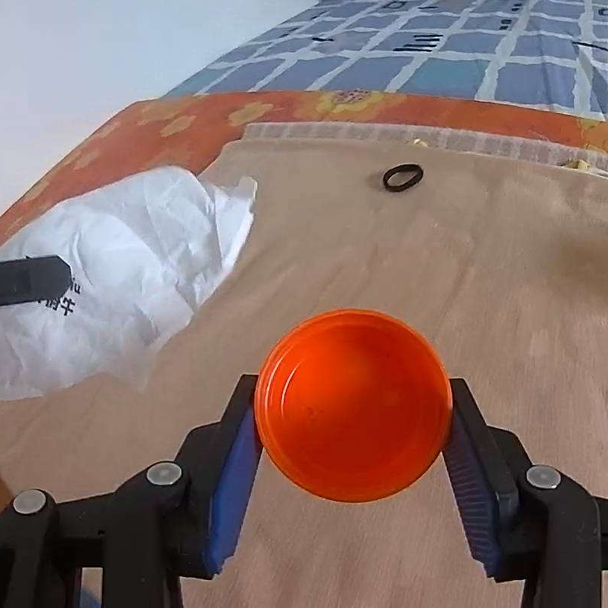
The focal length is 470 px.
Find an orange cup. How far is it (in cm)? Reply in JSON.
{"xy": [352, 395], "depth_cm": 11.1}
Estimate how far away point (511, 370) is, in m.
0.282
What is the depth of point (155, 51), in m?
0.960
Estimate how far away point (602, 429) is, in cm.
23.8
